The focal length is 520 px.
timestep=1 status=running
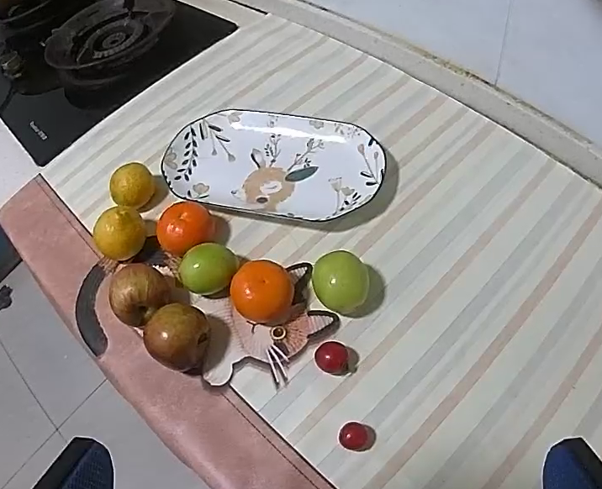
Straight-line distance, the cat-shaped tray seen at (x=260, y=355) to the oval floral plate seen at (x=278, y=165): 24.8 cm.
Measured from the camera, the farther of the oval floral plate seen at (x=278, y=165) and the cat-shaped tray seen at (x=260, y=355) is the oval floral plate.
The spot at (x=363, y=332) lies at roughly 51.5 cm from the camera.
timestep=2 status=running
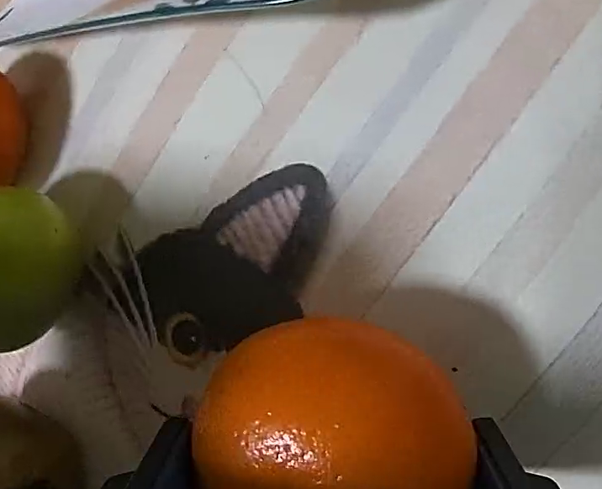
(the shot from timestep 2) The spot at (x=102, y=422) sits 17.1 cm from the camera.
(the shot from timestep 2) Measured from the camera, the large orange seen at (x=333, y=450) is 8.5 cm away.
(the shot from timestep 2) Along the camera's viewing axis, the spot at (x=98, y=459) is 17.2 cm out.
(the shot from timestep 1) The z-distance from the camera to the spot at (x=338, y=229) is 58.8 cm.
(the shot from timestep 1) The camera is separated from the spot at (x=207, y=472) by 45.5 cm.
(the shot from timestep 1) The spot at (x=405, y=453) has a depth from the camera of 44.2 cm.
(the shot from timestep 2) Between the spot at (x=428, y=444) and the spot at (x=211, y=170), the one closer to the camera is the spot at (x=428, y=444).
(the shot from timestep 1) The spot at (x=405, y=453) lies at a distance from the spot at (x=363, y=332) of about 13.0 cm.
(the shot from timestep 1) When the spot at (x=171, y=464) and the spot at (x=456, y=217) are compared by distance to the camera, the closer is the spot at (x=456, y=217).
